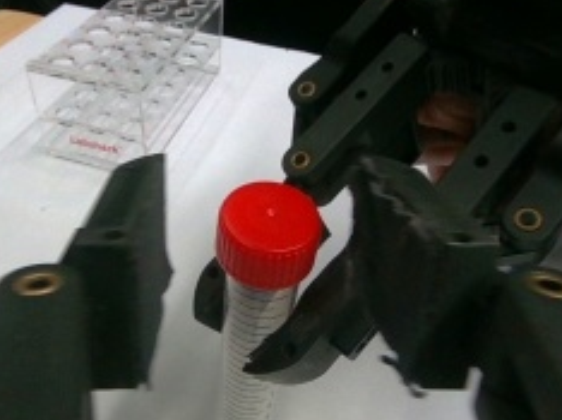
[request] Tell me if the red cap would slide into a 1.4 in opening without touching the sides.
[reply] Yep.
